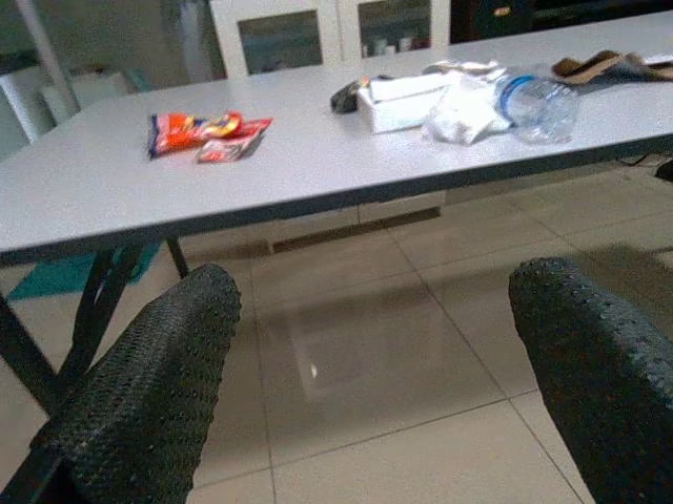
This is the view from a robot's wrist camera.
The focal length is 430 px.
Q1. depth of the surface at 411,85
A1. 557 mm.

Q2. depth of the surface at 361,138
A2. 495 mm.

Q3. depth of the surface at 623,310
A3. 71 mm.

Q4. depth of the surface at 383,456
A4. 911 mm.

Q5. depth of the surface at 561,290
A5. 81 mm.

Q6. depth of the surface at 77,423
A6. 55 mm.

